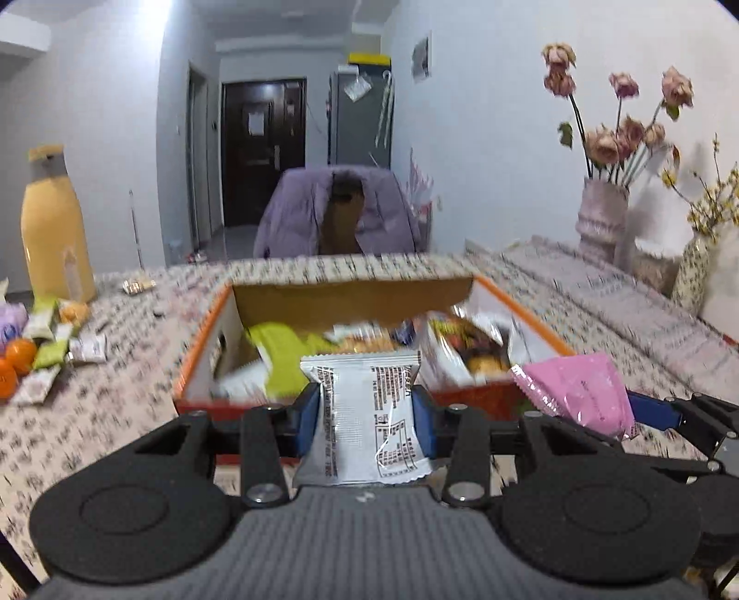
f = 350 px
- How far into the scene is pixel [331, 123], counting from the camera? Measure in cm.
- 278.5 cm
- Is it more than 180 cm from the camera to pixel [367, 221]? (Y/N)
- N
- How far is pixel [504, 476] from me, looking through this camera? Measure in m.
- 0.236 m
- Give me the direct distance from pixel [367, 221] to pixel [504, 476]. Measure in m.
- 1.128 m
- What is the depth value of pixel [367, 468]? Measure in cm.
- 12.3 cm
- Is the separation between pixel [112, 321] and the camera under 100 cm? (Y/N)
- Y
